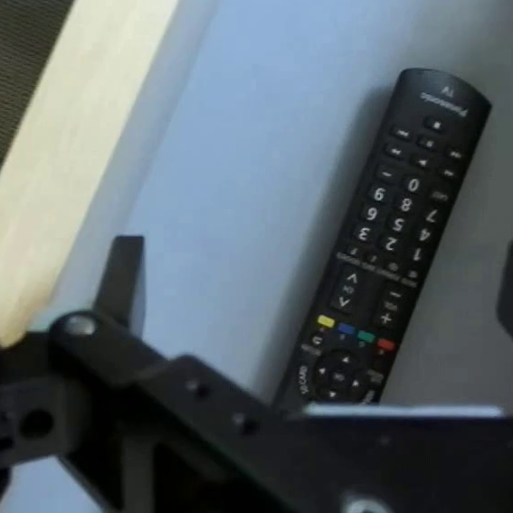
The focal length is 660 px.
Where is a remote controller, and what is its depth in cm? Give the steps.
Pixel: (383, 233)
Edge pixels: (340, 230), (431, 265)
Size in pixels = √((431 − 340)² + (265 − 230)²) = 97 px
Real size ≈ 4.8 cm
Distance from the camera = focal length × real size ÷ size in pixels = 660 × 4.8 ÷ 97 = 32.7 cm
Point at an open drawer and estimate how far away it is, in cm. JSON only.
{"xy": [84, 89], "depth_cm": 16.6}
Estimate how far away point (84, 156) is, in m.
0.166
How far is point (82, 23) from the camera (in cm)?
16.6
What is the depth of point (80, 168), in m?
0.166
